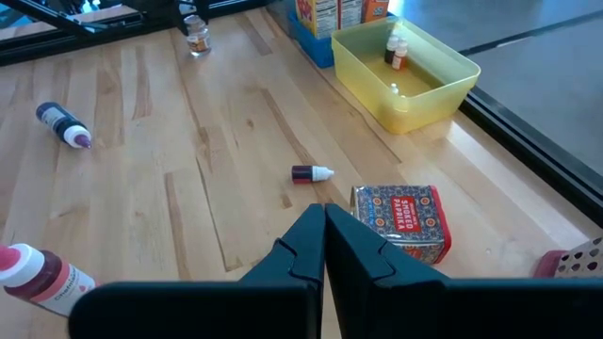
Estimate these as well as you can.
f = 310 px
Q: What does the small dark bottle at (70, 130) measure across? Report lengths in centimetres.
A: ~3.1 centimetres
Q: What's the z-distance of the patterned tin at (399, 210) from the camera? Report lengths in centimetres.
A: ~28.2 centimetres
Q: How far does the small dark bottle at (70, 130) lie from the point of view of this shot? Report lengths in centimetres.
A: ~39.6 centimetres
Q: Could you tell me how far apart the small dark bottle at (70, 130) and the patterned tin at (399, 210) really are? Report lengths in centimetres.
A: ~41.7 centimetres
